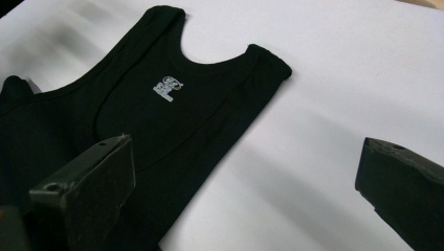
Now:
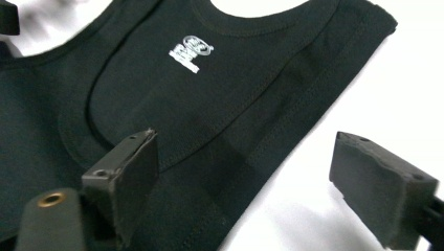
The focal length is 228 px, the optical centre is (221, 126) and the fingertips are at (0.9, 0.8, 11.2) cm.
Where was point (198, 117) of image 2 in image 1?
[172, 131]
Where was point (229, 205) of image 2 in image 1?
[190, 184]
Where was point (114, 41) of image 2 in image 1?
[114, 79]
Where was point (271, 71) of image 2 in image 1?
[218, 100]
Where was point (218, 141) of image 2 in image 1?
[184, 146]
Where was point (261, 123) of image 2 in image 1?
[211, 133]
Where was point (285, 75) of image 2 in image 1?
[226, 103]
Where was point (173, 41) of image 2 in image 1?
[155, 80]
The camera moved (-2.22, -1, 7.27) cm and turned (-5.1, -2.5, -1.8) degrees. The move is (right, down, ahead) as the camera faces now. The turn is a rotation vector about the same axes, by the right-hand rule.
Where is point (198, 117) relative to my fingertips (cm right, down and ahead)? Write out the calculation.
Same point in image 1: (172, 131)
Lens distortion: small
Without the rotation = (172, 131) rotated by (5.1, 2.5, 1.8) degrees = (182, 109)
Disparity in x = 182 - 198 = -16 px
Pixels from centre = 182 - 221 = -39 px
Depth = (focal length * move right - pixels from centre * move ahead) / disparity = (228 * (-2.22) - (-39) * 7.27) / (-16) = (-506.16 - (-283.53)) / (-16) = -222.63 / (-16) = 13.9 cm
Right of the camera = (x - centre x) * depth / focal length = (198 - 221) * 13.9 / 228 = -1.4 cm
Down from the camera = (y - centre y) * depth / focal length = (117 - 126) * 13.9 / 228 = -0.5 cm
Offset = (right, down, depth) - fingertips = (-1.4, -0.5, 13.9) - (0.9, 0.8, 11.2) = (-2.3, -1.3, 2.7) cm
Between the fingers? no
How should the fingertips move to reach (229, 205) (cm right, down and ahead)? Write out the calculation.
Same point in image 1: (190, 184)
Lens distortion: small
Without the rotation = (190, 184) rotated by (5.1, 2.5, 1.8) degrees = (199, 162)
Disparity in y = 162 - 205 = -43 px
Pixels from centre = 162 - 126 = 36 px
Depth = (focal length * move down - pixels from centre * move ahead) / disparity = (228 * (-1) - 36 * 7.27) / (-43) = (-228 - 261.72) / (-43) = -489.72 / (-43) = 11.4 cm
Right of the camera = (x - centre x) * depth / focal length = (229 - 221) * 11.4 / 228 = 0.4 cm
Down from the camera = (y - centre y) * depth / focal length = (205 - 126) * 11.4 / 228 = 4.0 cm
Offset = (right, down, depth) - fingertips = (0.4, 4.0, 11.4) - (0.9, 0.8, 11.2) = (-0.5, 3.2, 0.2) cm
Between the fingers? no
